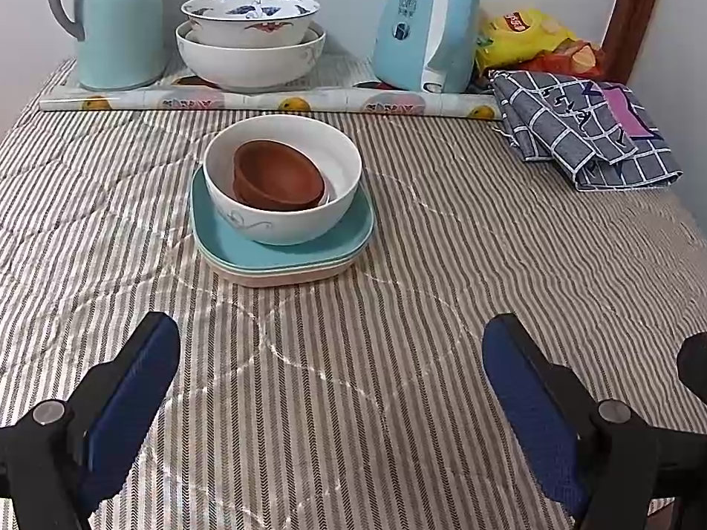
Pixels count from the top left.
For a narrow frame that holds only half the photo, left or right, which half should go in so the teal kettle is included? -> left
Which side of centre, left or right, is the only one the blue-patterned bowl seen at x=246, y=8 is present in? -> left
